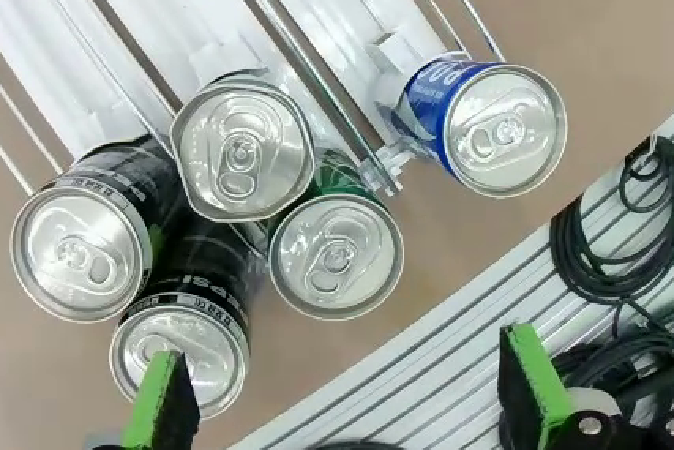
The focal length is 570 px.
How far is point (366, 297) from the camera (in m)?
0.22
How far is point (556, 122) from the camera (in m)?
0.21
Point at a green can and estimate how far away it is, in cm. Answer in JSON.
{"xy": [337, 255], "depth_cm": 21.1}
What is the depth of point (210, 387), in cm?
20.7
